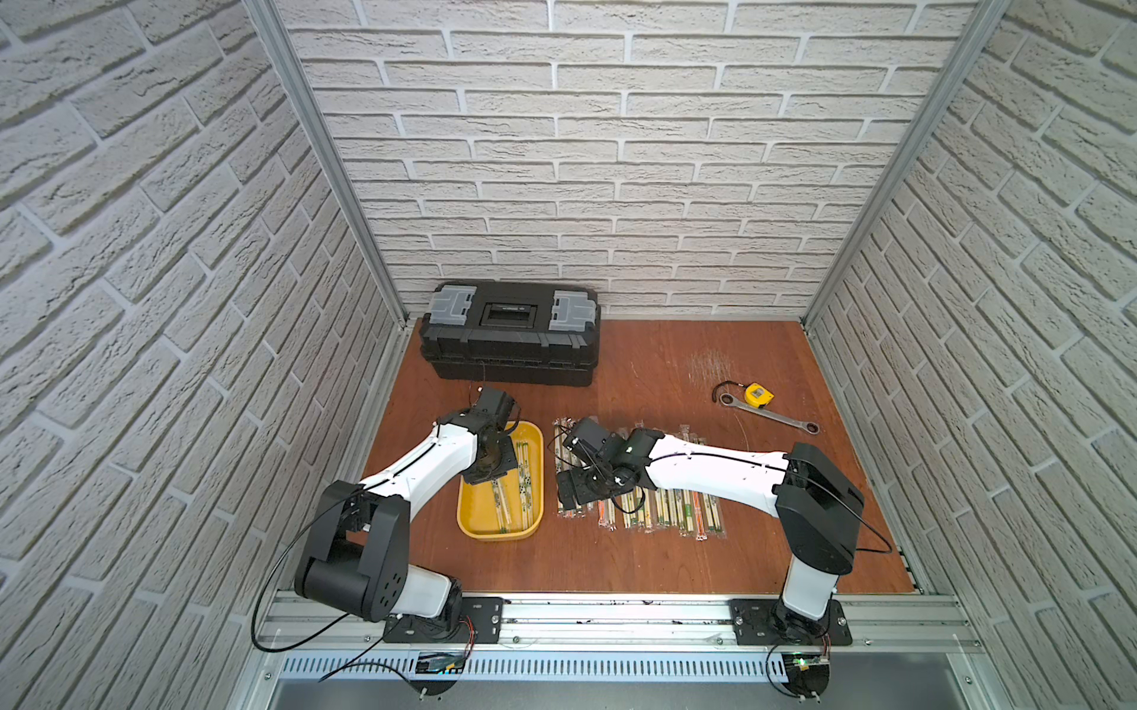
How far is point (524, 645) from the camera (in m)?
0.734
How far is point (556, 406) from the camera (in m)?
1.049
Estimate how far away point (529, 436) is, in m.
0.956
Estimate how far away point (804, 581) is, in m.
0.582
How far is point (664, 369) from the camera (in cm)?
112.6
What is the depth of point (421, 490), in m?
0.508
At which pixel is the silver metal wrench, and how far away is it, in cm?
(729, 400), 105.3 cm
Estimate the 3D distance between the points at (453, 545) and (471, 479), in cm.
16.0
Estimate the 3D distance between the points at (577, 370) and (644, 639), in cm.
53.5
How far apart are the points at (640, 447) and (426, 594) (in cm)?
36.3
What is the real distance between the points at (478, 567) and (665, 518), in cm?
37.6
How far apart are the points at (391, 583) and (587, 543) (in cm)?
46.7
